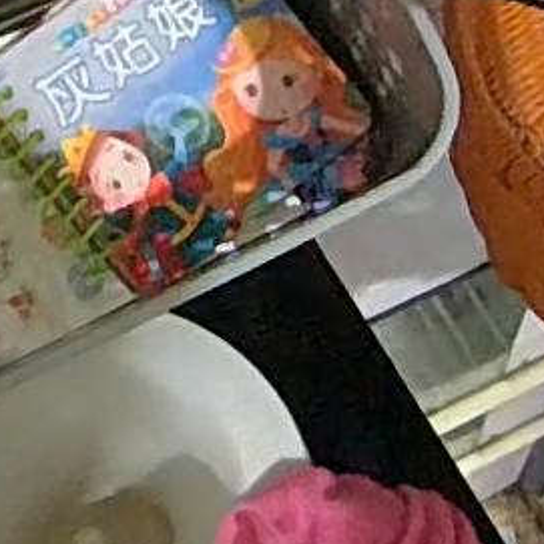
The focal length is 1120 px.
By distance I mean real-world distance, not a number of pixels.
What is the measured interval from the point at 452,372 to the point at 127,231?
0.702m

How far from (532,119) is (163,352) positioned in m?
0.222

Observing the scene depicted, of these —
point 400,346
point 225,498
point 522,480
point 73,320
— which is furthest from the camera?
point 522,480

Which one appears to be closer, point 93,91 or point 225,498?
point 93,91

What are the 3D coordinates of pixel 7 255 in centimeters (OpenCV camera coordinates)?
(-8.8, -0.5, 37.0)

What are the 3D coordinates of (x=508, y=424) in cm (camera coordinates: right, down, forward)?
(25.8, 16.6, 121.5)

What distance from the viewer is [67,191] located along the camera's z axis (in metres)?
0.364

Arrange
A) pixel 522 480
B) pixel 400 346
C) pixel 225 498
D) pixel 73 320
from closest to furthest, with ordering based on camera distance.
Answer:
pixel 73 320, pixel 225 498, pixel 400 346, pixel 522 480

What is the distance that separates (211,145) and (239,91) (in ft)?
0.069

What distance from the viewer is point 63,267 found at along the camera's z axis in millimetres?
371

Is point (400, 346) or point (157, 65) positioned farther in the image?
point (400, 346)

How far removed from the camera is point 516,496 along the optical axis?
1545 mm

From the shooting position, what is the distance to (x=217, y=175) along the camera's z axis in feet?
1.231

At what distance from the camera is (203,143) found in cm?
37.8

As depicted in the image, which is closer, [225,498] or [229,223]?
[229,223]

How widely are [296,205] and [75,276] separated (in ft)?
0.258

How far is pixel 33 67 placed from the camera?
0.370m

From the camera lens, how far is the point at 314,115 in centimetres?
38.3

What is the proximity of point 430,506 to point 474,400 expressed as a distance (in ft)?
2.081

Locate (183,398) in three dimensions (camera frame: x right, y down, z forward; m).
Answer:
(-0.035, 0.050, 0.440)

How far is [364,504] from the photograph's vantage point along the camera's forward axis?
0.407 metres

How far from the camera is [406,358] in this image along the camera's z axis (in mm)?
1021
